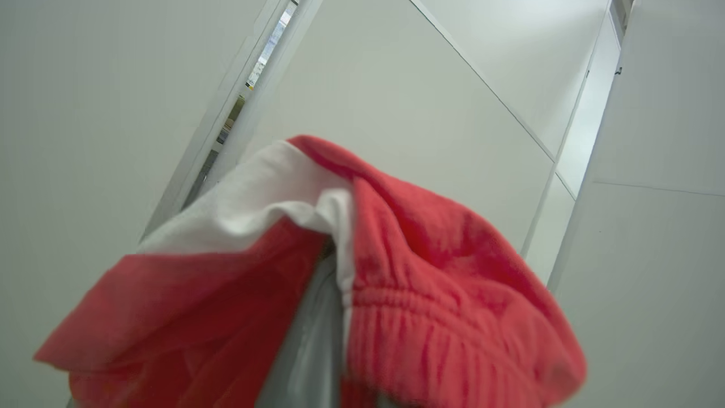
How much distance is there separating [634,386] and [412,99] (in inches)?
32.84

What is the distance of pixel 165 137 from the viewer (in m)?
0.419

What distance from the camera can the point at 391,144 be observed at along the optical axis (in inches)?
25.72

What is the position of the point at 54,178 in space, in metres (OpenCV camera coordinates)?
(-0.411, -0.033, 0.354)

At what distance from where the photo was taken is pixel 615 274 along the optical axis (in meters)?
0.670

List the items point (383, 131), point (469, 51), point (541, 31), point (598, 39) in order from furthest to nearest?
point (598, 39) > point (541, 31) > point (469, 51) > point (383, 131)

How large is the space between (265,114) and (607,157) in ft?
2.920

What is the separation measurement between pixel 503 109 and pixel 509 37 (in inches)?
7.98

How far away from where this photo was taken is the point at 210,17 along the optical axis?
421 mm

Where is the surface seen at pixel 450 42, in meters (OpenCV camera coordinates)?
(0.225, -0.398, 0.680)

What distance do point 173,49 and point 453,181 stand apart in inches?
27.52

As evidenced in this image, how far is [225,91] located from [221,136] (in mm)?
73

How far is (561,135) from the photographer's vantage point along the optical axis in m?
1.071

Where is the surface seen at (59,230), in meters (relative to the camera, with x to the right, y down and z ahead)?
(-0.417, 0.039, 0.365)

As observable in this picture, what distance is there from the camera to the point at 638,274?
0.640 meters

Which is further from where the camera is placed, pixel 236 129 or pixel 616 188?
pixel 616 188

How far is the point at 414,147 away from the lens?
694 millimetres

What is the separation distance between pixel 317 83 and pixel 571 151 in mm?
1123

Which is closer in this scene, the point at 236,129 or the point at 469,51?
the point at 236,129

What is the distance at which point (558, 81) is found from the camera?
98.6 centimetres

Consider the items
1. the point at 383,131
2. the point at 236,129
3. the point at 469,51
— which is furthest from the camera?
the point at 469,51

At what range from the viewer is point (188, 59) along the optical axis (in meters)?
0.417
